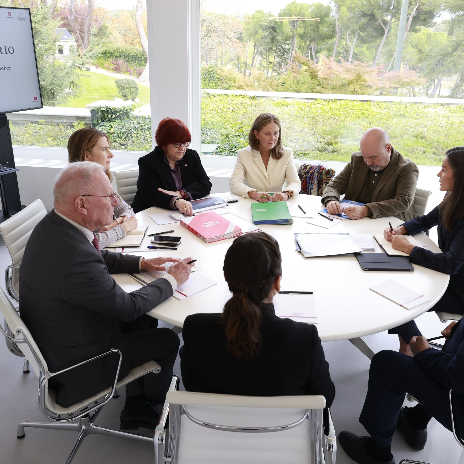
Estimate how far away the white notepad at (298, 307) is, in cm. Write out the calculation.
Edges: (274, 307), (315, 307)
Actual size ≈ 17.9 cm
Size in pixels = 315 - 274 = 41 px
Focal length ≈ 460 px
Distance from the camera = focal length · actual size / size in pixels = 460 · 17.9 / 41 = 200.8 cm
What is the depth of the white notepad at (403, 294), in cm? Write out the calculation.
Edges: (369, 288), (429, 299)
Actual size ≈ 28.2 cm
Size in pixels = √((429 - 369)² + (299 - 288)²) = 61 px
Distance from the camera = focal length · actual size / size in pixels = 460 · 28.2 / 61 = 212.7 cm
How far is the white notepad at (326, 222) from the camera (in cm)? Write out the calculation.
Edges: (306, 221), (342, 220)
Actual size ≈ 23.5 cm
Size in pixels = √((342 - 306)² + (221 - 220)²) = 36 px
Distance from the camera = focal length · actual size / size in pixels = 460 · 23.5 / 36 = 300.3 cm
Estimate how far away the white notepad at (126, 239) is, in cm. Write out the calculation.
Edges: (111, 247), (145, 226)
Actual size ≈ 23.7 cm
Size in pixels = √((145 - 111)² + (247 - 226)²) = 40 px
Distance from the camera = focal length · actual size / size in pixels = 460 · 23.7 / 40 = 272.6 cm
